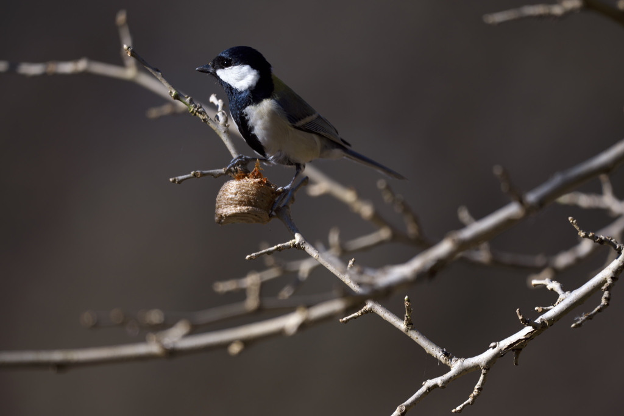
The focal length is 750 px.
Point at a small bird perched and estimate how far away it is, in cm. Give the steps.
Location: (277, 115)
Edges: (211, 61), (402, 177)
Apparent span = √((402 - 211)² + (177 - 61)²) = 223 px
True span ≈ 12.2 cm
Distance from the camera = focal length × true span / apparent span = 750 × 12.2 / 223 = 41.0 cm
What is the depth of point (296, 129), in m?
0.42
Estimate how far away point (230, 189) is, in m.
0.33
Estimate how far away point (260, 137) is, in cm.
40.0
